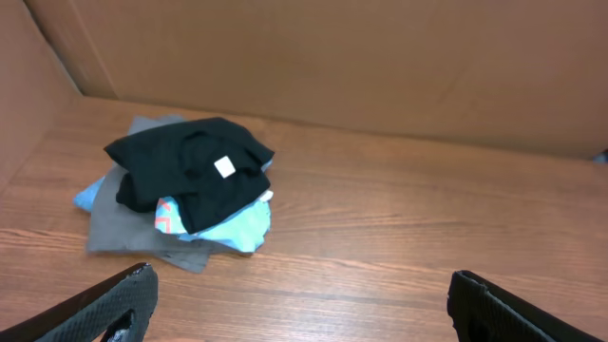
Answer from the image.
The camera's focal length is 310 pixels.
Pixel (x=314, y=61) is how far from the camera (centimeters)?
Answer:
66.4
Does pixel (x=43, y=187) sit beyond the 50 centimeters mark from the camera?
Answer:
Yep.
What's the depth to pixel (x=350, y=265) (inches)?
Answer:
24.8
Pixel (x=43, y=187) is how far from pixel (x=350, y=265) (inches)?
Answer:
25.8
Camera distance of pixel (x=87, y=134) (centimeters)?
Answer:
72.9
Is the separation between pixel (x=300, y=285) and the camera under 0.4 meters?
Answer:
Nope.
